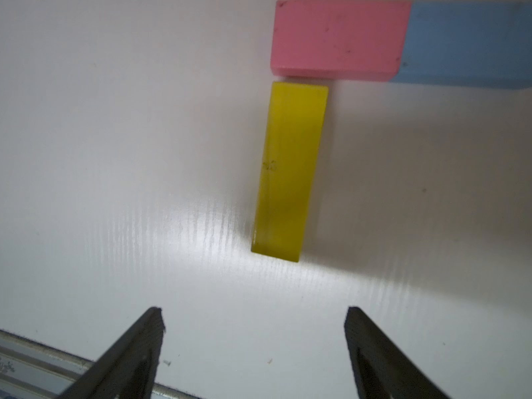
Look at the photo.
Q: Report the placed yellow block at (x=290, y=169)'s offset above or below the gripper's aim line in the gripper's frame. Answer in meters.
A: 0.046 up
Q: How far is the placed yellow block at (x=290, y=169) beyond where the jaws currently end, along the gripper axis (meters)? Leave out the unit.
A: 0.053
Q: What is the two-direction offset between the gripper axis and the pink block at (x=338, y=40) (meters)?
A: 0.041 right; 0.103 up
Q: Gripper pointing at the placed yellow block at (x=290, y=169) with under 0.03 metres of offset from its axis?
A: nope
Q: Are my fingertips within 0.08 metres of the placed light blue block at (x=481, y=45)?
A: nope
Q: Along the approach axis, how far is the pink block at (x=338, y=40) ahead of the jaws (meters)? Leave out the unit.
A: 0.065
